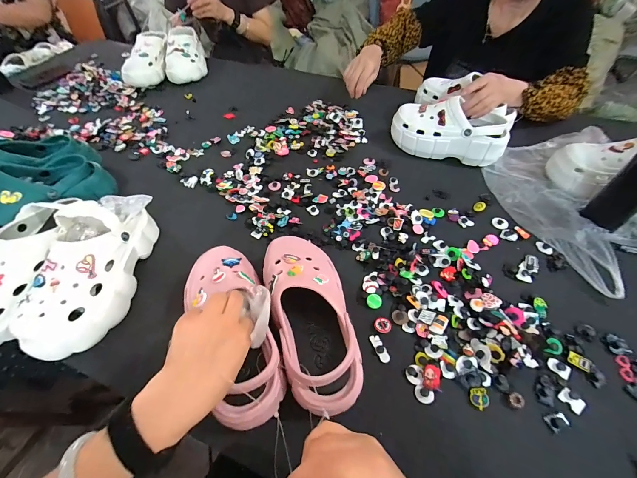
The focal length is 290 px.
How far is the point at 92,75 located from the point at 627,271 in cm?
146.9

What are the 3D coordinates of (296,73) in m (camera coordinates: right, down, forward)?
(-0.076, -0.564, 0.998)

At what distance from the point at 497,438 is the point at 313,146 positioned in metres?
0.656

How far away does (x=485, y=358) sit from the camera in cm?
40.6

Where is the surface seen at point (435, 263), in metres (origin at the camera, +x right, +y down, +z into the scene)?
(0.205, 0.043, 0.514)

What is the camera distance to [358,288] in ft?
1.618

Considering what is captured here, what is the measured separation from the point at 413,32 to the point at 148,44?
33.08 inches

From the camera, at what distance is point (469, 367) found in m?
0.400

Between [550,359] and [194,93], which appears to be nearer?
[550,359]

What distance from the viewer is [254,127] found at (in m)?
0.800

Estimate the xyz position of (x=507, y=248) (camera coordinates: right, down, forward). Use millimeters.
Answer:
(347, 18, 536)

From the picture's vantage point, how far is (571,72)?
2.433 feet

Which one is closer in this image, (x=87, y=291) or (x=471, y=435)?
(x=471, y=435)

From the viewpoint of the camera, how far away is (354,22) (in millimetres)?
1959

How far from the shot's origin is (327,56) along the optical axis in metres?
1.855

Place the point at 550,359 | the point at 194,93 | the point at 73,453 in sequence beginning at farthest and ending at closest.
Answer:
the point at 194,93, the point at 550,359, the point at 73,453

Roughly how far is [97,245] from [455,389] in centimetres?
56.8

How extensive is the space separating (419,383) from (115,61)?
4.618ft

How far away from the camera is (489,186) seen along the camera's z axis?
0.639 m

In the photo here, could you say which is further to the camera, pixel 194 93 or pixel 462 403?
pixel 194 93

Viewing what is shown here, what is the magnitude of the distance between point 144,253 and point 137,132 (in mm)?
453

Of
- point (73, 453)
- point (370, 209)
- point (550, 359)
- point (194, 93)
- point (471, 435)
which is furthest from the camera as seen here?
point (194, 93)

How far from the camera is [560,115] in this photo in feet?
2.414
